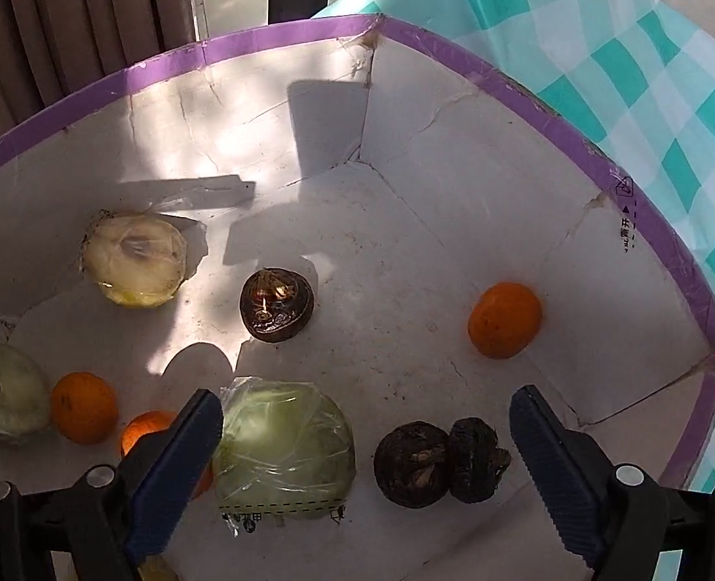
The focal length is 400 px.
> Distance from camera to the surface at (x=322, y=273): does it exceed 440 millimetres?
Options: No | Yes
No
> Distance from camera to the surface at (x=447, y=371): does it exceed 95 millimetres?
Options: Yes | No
Yes
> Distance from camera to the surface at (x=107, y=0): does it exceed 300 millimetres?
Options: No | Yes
Yes
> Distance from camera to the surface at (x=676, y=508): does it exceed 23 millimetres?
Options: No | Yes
Yes
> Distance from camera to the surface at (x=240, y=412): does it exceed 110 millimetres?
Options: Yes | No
Yes
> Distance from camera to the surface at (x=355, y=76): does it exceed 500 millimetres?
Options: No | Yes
No
